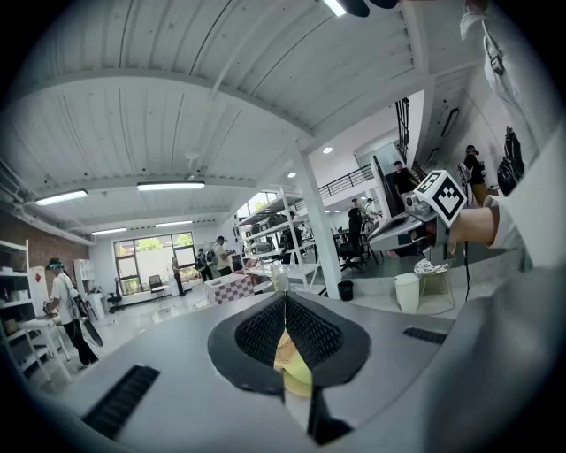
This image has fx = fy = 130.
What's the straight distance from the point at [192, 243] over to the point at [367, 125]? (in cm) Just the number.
982.5
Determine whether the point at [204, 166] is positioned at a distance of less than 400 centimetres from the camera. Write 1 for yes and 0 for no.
1
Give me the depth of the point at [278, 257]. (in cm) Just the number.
403.4
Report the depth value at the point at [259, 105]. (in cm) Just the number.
124.6
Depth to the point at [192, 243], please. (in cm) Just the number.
487.5
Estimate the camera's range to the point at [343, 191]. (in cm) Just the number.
737.0
